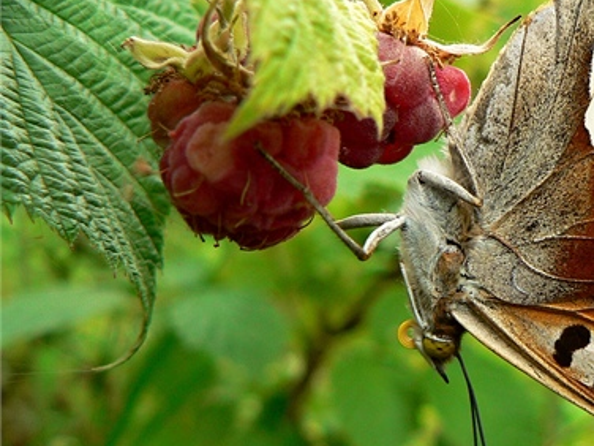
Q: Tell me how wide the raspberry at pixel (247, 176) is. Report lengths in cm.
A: Looks like 1.5 cm.
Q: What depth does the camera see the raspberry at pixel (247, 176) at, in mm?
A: Roughly 123 mm from the viewpoint.
